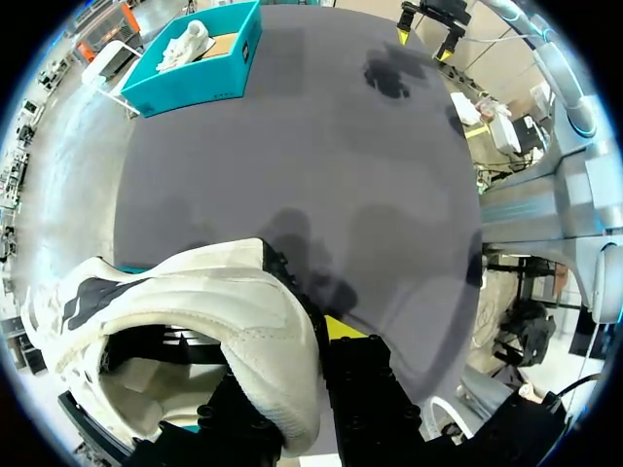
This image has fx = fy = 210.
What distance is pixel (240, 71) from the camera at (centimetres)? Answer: 33.2
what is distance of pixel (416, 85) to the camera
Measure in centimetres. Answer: 43.7
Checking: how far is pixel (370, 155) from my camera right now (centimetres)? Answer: 40.6
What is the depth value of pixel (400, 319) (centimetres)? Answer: 39.6
